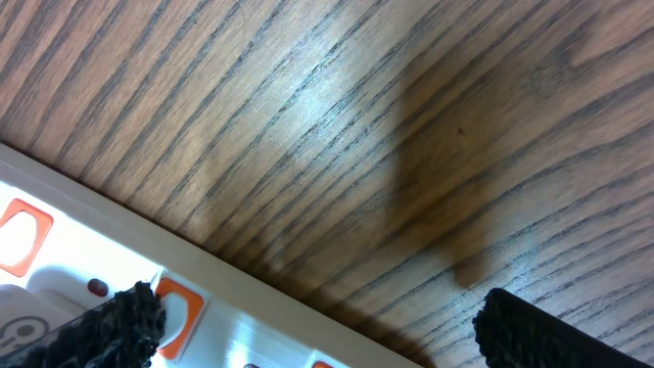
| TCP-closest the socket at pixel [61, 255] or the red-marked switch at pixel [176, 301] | The red-marked switch |
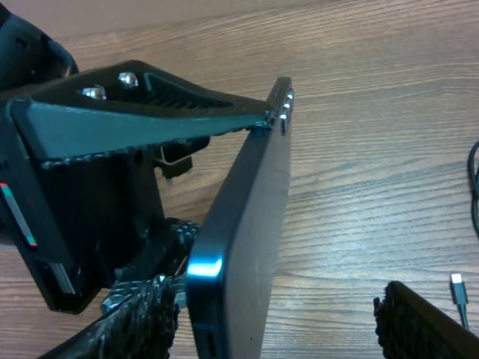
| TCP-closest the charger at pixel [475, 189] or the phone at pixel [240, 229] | The phone |
